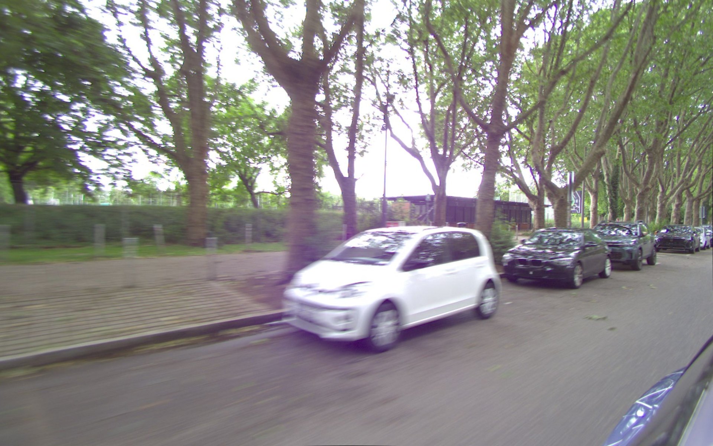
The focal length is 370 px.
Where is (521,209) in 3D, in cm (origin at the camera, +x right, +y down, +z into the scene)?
(2046, -106, 4446)

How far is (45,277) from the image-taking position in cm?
765

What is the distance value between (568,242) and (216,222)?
1218 centimetres

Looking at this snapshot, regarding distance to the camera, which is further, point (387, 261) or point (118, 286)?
point (118, 286)

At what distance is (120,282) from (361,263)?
5501 millimetres

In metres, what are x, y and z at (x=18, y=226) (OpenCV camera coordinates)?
(-9.79, 0.23, 10.81)

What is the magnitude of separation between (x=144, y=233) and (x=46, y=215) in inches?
126

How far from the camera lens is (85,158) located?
26552 mm

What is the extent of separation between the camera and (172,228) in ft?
45.5

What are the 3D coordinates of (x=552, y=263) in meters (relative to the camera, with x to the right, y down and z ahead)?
(4.74, 1.01, 8.72)

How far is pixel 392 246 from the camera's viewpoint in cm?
652

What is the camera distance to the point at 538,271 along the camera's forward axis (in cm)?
887

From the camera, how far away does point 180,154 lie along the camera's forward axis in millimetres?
13356

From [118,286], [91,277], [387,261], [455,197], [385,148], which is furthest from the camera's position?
[455,197]

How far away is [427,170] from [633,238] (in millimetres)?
12527

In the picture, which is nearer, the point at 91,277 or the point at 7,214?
the point at 91,277

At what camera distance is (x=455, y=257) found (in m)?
5.55

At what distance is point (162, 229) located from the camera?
13.5m

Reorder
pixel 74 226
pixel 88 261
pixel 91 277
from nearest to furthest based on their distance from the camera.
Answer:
pixel 91 277
pixel 88 261
pixel 74 226

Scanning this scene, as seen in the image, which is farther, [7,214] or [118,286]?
[7,214]

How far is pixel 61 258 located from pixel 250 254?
496 cm

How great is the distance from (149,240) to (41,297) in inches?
310

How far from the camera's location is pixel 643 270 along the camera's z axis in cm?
1197
